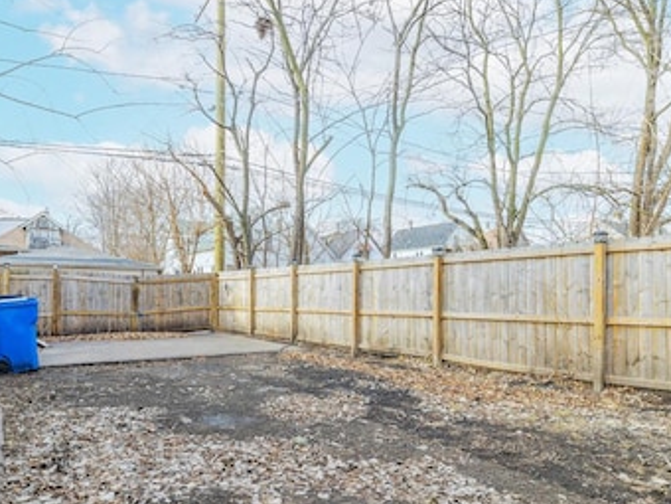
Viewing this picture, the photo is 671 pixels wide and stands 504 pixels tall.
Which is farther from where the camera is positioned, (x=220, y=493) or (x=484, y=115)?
(x=484, y=115)

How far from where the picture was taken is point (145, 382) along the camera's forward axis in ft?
20.2

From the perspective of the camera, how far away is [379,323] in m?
8.79

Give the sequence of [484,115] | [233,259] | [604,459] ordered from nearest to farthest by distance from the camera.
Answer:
[604,459] → [484,115] → [233,259]

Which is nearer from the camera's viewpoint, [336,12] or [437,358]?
[437,358]

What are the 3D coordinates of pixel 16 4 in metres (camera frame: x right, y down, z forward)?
(-1.63, -1.24, 2.76)

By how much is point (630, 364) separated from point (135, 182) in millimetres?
19926

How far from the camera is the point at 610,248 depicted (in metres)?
5.98

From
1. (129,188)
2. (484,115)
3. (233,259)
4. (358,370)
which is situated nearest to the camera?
(358,370)

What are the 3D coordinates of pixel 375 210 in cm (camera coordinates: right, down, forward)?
(107, -108, 1551)

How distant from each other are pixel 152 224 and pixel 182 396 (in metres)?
17.9

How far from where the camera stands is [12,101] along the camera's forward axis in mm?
2712

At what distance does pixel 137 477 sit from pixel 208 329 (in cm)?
1064

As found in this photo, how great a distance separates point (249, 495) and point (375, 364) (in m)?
5.22

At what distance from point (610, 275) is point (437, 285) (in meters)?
2.39

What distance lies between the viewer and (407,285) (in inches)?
330

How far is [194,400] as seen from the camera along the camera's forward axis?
5.19 m

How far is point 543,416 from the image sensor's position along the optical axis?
4768 mm

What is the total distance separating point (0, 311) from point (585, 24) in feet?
37.7

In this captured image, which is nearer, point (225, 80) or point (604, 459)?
point (604, 459)

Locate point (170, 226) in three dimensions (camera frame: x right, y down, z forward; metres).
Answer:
(-6.59, -0.93, 21.17)

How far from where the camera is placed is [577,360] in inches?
241

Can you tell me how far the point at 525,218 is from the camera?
1244cm
